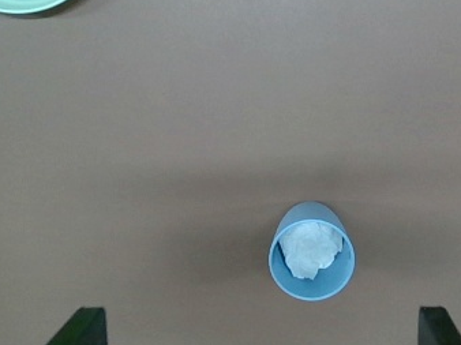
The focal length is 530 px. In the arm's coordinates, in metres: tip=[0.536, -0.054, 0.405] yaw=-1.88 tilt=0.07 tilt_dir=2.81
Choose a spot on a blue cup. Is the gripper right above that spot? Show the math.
Blue cup: at (334, 277)
Spot straight below the gripper: (288, 117)
Gap right in the picture ≈ 0.044 m
Gap up in the picture ≈ -0.148 m
Picture right, in the arm's axes = (cos(yaw), sin(yaw)) = (cos(-1.88), sin(-1.88)) = (-0.304, -0.953)
Picture up, in the arm's axes = (-sin(yaw), cos(yaw)) = (0.953, -0.304)
Move = gap right × picture right + gap up × picture up = 0.044 × (-0.304, -0.953) + (-0.148) × (0.953, -0.304) = (-0.154, 0.003) m
New position = tip + move = (0.536, -0.054) + (-0.154, 0.003) = (0.382, -0.051) m
Distance to move = √((-0.154)² + 0.003²) = 0.154 m
Lined up (within 0.02 m)? 0.154 ≥ 0.02, so no
